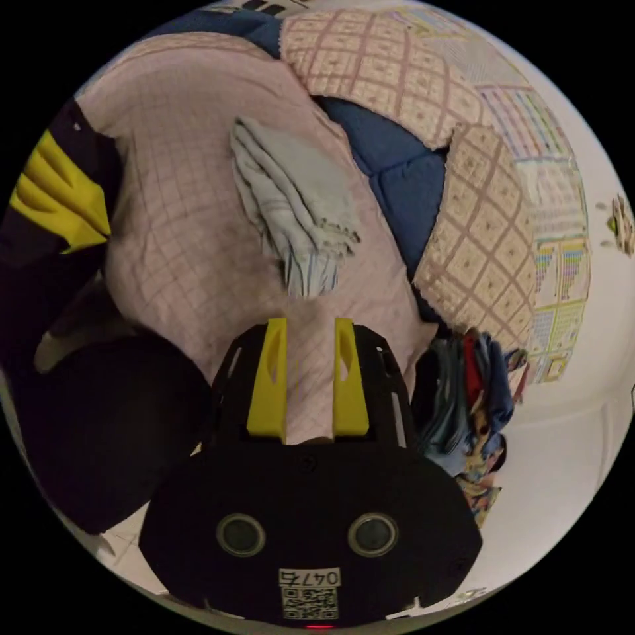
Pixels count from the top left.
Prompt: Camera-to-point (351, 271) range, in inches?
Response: roughly 13.5 inches

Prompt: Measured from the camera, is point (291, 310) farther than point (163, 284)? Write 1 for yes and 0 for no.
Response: 1

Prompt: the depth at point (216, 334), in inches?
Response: roughly 6.5 inches

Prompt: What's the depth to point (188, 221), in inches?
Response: roughly 5.6 inches

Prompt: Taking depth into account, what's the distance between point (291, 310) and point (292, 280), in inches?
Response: roughly 1.8 inches

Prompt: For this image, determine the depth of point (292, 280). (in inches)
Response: roughly 7.8 inches

